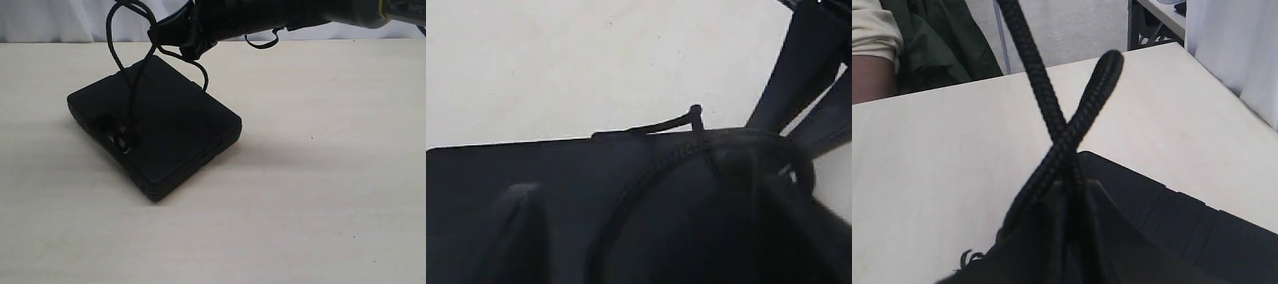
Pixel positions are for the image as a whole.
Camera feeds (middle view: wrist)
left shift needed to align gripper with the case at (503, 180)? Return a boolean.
True
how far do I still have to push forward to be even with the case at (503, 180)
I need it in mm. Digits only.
226
